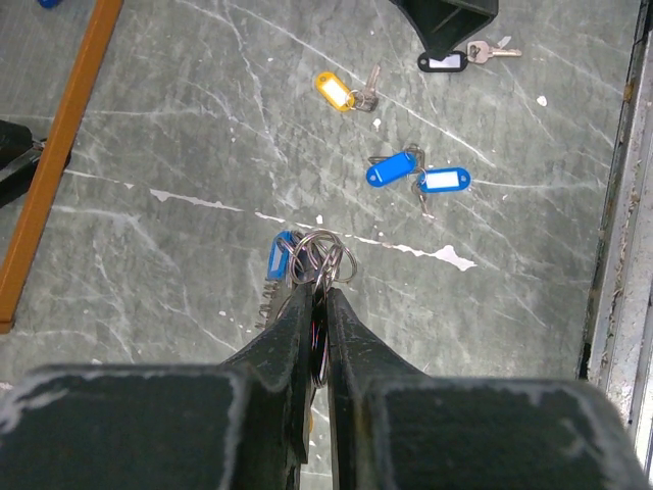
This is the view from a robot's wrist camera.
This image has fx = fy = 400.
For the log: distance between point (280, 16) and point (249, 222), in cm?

22.2 cm

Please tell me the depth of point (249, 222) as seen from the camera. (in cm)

39.2 cm

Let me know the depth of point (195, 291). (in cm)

38.8 cm

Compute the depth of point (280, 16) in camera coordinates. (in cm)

41.9 cm

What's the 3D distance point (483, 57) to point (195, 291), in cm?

36.5 cm

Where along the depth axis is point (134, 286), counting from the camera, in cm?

39.4 cm

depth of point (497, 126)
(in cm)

38.4 cm

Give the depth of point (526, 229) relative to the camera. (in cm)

36.9 cm

